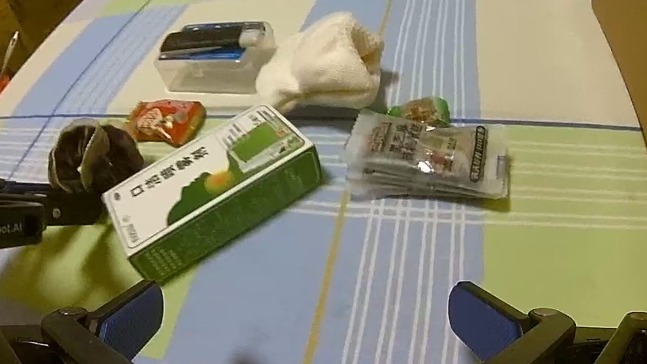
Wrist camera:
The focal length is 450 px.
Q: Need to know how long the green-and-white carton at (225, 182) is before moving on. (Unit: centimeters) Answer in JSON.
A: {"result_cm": 11.0}
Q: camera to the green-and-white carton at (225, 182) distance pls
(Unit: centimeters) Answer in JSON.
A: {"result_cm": 22.5}
